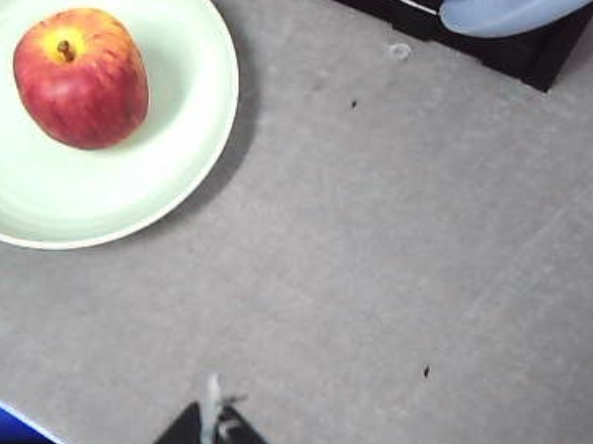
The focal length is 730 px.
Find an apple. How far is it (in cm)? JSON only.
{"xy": [80, 79], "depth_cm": 38.0}
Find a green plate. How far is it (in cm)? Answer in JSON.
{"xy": [23, 188], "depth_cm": 43.7}
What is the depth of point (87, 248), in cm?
42.9
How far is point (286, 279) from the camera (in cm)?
41.3
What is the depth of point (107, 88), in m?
0.385
